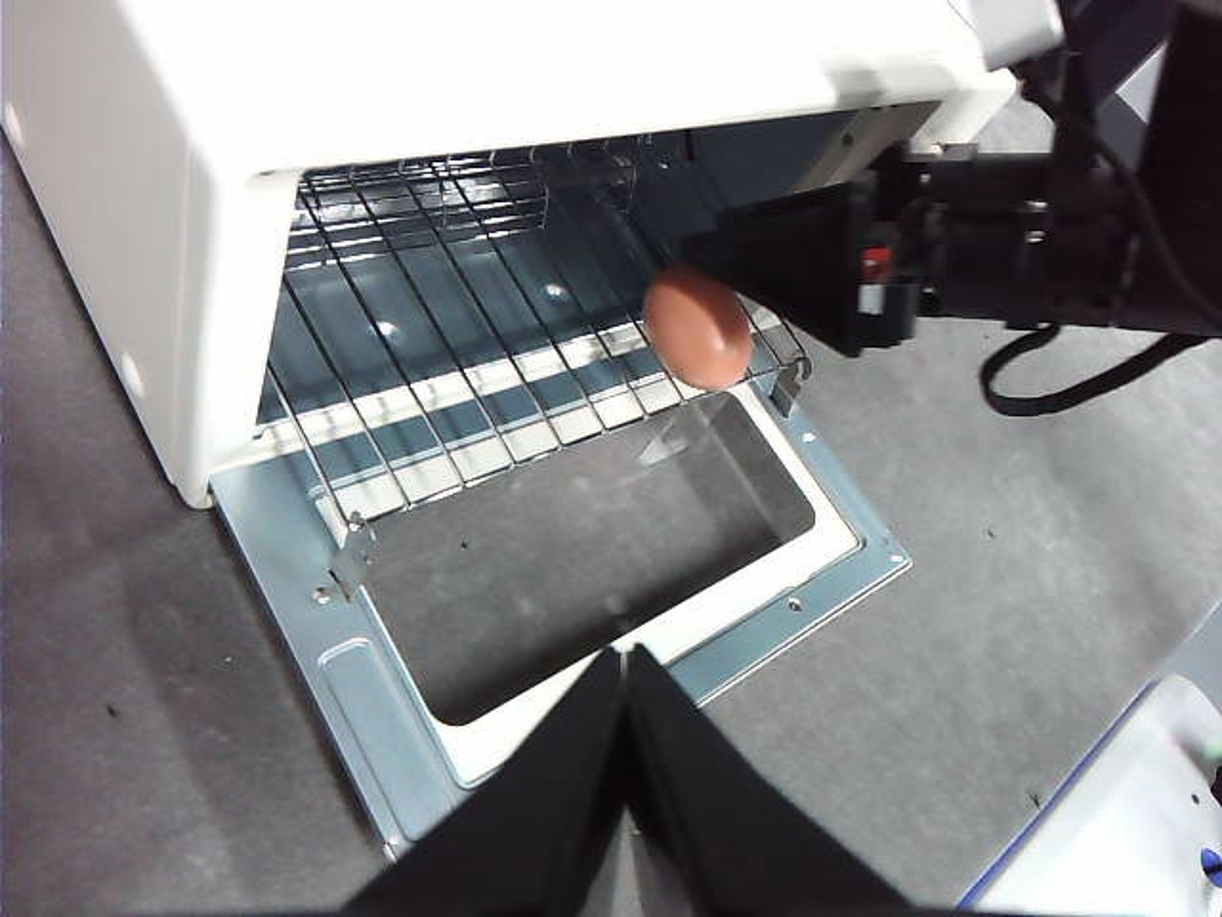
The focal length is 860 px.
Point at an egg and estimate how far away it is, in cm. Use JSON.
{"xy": [697, 329], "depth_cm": 37.7}
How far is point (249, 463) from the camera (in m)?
0.319
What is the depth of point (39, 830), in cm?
28.0
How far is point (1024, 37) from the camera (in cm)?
30.4
